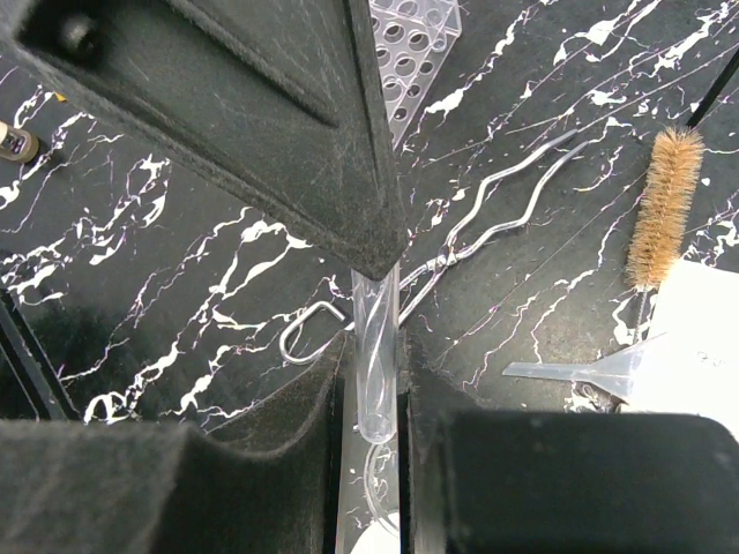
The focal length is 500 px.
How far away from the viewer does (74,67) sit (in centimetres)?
8.5

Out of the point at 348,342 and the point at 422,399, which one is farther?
the point at 348,342

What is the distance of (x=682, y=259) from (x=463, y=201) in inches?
5.30

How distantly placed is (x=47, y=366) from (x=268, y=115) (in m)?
0.379

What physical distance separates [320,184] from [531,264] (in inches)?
8.83

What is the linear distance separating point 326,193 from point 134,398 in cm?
31.7

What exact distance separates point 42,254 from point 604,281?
0.422 metres

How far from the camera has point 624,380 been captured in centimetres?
26.2

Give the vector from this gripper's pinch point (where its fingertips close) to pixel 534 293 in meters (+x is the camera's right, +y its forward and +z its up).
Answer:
(0.098, 0.149, 0.009)

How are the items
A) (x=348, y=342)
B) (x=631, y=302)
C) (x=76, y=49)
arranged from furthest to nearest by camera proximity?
(x=631, y=302)
(x=348, y=342)
(x=76, y=49)

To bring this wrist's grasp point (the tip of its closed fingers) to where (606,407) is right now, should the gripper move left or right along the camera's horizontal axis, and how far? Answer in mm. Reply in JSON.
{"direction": "right", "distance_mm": 132}

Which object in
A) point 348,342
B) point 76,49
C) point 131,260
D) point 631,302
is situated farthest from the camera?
point 131,260

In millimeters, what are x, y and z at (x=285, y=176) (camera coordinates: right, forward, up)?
(-17, 105, 21)

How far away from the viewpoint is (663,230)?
26.5 cm

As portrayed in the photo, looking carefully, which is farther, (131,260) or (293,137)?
(131,260)

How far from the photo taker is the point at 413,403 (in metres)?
0.087

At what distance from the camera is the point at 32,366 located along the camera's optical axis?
1.296 ft

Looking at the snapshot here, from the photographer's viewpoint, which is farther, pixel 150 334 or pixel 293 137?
pixel 150 334

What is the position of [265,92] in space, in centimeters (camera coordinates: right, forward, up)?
(-2.0, 9.9, 3.6)

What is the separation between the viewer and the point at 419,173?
33.7 cm

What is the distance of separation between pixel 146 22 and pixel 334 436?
0.264ft

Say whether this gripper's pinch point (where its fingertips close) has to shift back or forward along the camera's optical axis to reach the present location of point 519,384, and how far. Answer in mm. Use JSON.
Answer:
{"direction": "forward", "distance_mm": 140}

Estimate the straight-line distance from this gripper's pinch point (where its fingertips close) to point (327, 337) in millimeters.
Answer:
185

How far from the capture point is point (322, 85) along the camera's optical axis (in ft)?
0.331

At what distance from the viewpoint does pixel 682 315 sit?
0.270 meters

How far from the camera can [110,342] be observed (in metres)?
0.379

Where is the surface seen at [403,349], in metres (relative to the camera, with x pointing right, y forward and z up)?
(0.009, 0.123, -0.018)
